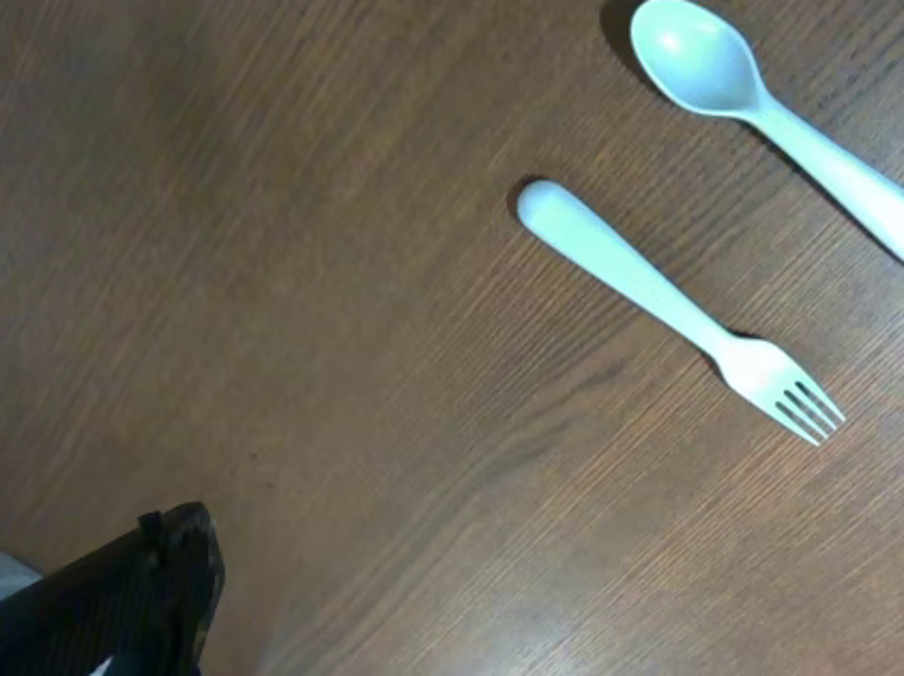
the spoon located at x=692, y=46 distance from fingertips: 0.212 meters
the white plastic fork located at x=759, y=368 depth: 0.292 meters
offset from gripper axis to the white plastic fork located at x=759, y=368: right 0.085 meters, then down 0.081 meters
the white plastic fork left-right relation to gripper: right
